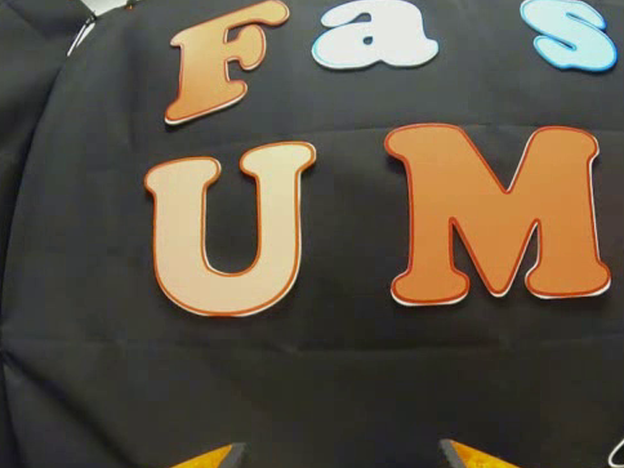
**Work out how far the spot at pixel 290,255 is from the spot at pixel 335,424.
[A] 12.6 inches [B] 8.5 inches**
A

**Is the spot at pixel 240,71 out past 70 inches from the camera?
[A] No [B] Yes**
A

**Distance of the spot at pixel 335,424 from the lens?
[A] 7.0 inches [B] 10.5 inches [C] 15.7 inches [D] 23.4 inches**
D

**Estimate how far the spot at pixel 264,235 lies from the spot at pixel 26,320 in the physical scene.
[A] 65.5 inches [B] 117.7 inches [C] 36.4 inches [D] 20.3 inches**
D

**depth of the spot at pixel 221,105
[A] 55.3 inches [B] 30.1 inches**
B

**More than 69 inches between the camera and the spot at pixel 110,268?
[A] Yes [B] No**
B

